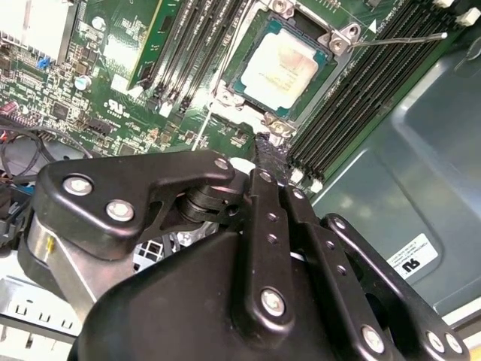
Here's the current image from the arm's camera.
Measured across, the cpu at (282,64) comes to 5.4cm.
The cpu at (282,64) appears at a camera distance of 20.2cm.
